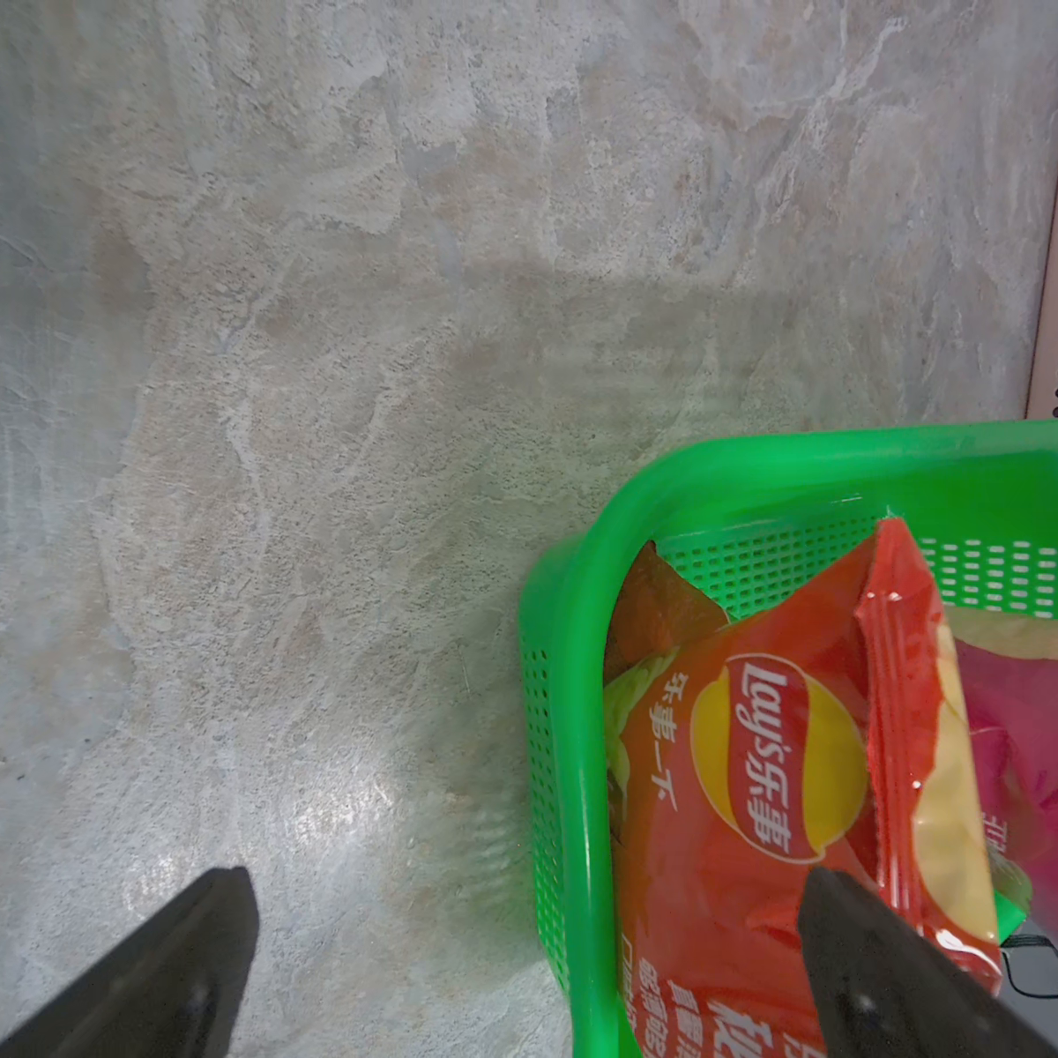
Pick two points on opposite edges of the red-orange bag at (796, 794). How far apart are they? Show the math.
Physical span ≈ 9.3 cm
Edges: (612, 822), (972, 769)
Apparent span = √((972 - 612)² + (822 - 769)²) = 364 px
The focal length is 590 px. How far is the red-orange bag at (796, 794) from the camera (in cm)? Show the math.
Distance from the camera = focal length · physical span / apparent span = 590 · 9.3 / 364 = 15.1 cm
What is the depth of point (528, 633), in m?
0.242
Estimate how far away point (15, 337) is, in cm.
17.2
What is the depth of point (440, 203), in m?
0.229
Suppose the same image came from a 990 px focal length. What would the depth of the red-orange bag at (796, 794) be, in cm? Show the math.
Distance from the camera = focal length · physical span / apparent span = 990 · 9.3 / 364 = 25.3 cm
